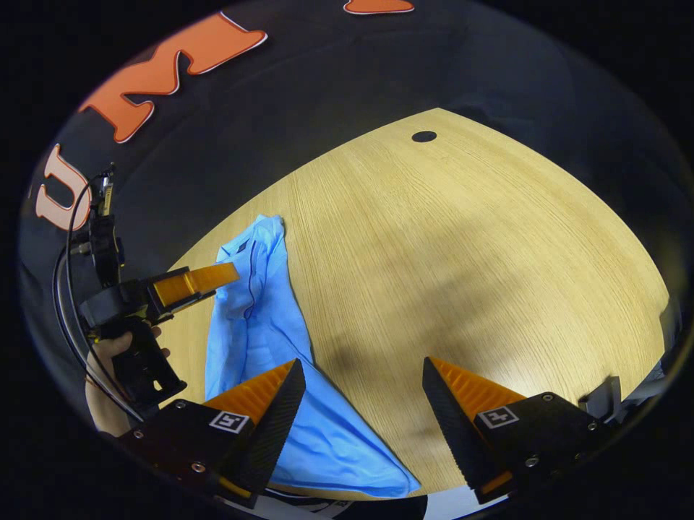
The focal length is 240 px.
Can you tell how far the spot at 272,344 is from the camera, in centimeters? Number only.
28.7
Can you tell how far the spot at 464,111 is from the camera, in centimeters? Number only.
43.2
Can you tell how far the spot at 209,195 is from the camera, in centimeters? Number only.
49.2
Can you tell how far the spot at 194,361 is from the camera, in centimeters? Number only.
35.9
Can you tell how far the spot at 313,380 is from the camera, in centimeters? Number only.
23.6
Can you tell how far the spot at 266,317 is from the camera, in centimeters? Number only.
32.2
